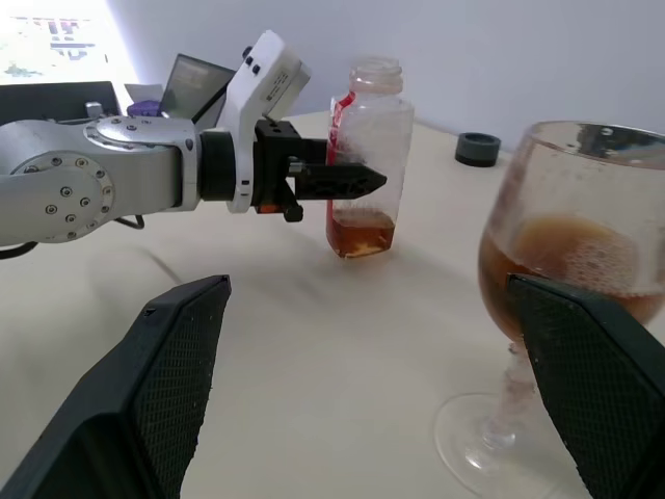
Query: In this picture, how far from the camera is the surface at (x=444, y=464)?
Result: 21.8 centimeters.
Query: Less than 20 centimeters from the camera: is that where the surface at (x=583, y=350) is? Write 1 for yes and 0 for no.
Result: 1
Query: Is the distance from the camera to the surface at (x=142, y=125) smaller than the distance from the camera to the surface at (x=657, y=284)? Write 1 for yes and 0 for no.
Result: 0
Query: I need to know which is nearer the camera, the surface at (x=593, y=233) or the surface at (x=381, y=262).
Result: The surface at (x=593, y=233).
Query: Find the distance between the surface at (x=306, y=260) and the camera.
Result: 38.3 centimeters.
